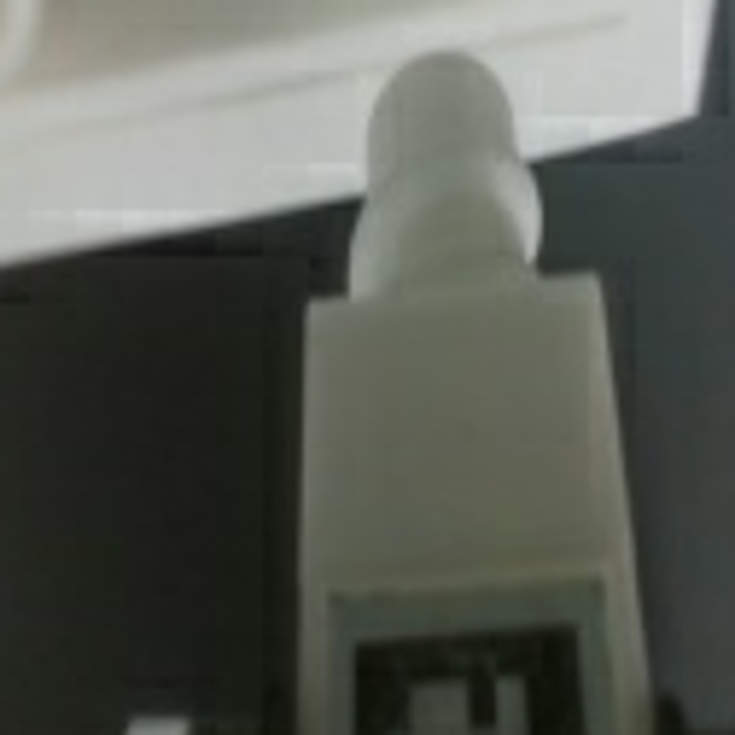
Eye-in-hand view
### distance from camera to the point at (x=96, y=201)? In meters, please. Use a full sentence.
The distance from the camera to the point at (x=96, y=201) is 0.214 m.

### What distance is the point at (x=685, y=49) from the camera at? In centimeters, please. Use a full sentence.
The depth of the point at (x=685, y=49) is 20.8 cm.

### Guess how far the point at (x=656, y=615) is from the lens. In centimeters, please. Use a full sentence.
The point at (x=656, y=615) sits 37.1 cm from the camera.

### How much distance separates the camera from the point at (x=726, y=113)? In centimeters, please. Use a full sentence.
Looking through the camera, the point at (x=726, y=113) is about 25.6 cm away.

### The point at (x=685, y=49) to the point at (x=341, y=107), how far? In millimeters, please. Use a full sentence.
Measured point to point, the point at (x=685, y=49) and the point at (x=341, y=107) are 80 mm apart.

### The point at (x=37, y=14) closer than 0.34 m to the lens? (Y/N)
Y.

